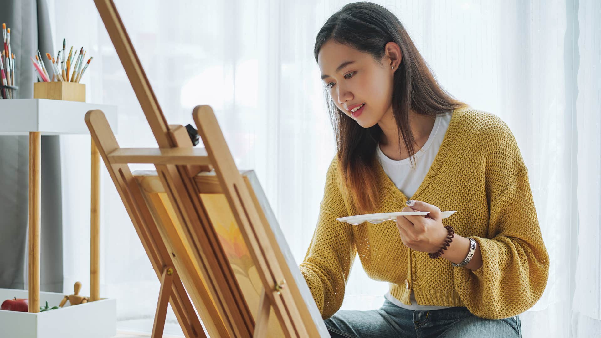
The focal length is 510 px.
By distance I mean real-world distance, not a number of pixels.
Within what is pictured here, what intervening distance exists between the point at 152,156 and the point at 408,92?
2.57 feet

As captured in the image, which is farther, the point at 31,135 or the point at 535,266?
the point at 31,135

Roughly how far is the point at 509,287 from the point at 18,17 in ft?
7.42

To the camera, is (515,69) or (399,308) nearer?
(399,308)

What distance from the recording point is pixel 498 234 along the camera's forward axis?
1237 millimetres

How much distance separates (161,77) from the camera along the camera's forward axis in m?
2.36

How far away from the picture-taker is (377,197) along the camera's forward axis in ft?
4.58

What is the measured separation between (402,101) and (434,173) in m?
0.21

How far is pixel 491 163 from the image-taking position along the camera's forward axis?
1.25 m

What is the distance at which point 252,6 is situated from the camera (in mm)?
2246

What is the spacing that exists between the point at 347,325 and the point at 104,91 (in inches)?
68.6

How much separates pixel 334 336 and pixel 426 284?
0.27 m

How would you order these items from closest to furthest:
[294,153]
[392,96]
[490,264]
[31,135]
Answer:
1. [490,264]
2. [392,96]
3. [31,135]
4. [294,153]

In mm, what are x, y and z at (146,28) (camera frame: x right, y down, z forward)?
(-719, -655, 2371)

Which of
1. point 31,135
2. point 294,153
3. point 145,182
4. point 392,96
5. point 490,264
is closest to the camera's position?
point 145,182

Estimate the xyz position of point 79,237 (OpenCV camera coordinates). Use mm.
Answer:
(-1103, 342, 2531)

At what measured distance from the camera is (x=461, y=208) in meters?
1.27

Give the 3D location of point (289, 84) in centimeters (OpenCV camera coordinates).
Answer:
(-5, -37, 220)

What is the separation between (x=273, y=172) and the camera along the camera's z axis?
88.7 inches

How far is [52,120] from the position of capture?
1803mm

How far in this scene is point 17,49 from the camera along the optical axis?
2271 millimetres

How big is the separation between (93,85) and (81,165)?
1.30ft
